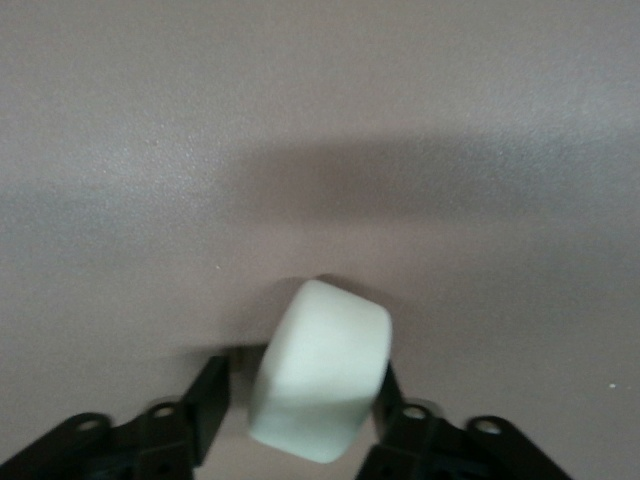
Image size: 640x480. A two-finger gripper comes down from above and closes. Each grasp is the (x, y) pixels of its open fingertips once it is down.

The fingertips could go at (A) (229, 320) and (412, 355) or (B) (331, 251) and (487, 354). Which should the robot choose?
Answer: A

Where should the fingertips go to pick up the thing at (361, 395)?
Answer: [[238, 330], [391, 380]]

